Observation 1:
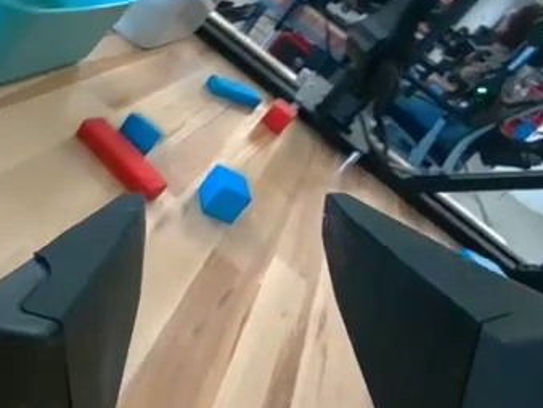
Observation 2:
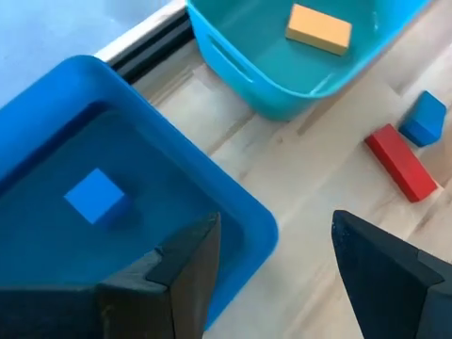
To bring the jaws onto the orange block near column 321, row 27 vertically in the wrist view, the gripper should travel 0.087 m up.
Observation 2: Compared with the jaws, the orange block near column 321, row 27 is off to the right.
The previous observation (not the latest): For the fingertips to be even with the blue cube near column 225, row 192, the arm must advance 0.264 m.
